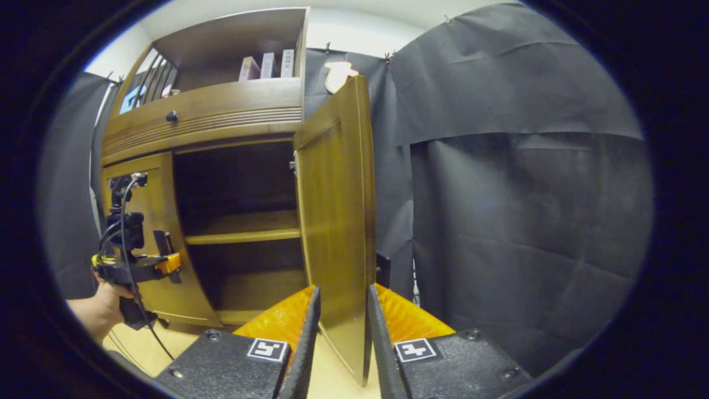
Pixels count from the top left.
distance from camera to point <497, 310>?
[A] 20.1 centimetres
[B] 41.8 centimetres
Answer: B
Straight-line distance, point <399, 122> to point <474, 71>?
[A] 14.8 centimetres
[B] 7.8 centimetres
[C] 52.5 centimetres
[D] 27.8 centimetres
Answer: C
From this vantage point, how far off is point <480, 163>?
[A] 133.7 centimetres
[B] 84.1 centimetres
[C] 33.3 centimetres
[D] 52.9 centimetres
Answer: D
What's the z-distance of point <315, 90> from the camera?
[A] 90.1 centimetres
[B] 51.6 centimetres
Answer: A
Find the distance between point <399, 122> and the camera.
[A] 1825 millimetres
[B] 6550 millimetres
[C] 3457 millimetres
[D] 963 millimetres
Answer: D
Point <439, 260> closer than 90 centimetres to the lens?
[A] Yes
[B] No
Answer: A
